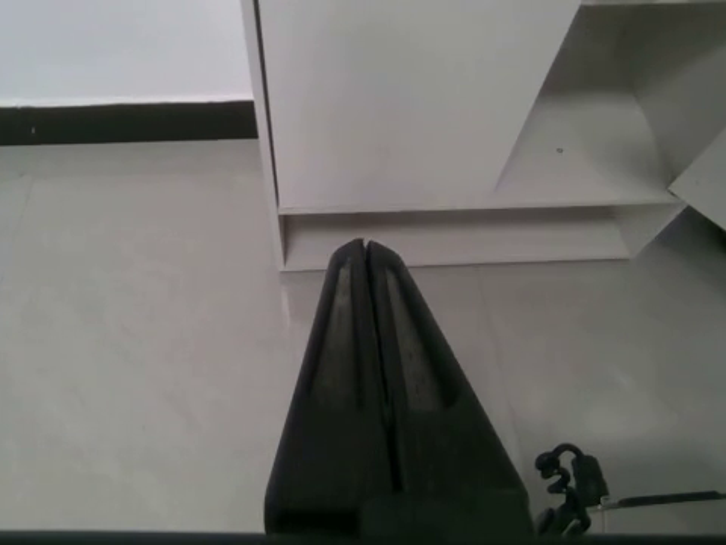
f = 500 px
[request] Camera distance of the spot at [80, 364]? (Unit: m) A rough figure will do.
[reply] 0.57m
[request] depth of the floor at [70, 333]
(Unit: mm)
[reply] 589mm
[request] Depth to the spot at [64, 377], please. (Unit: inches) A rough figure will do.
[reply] 22in
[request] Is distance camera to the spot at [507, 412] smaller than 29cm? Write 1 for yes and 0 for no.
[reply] 0
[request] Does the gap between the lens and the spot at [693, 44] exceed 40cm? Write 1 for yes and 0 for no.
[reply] 1
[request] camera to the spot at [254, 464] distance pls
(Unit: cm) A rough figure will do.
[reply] 54cm
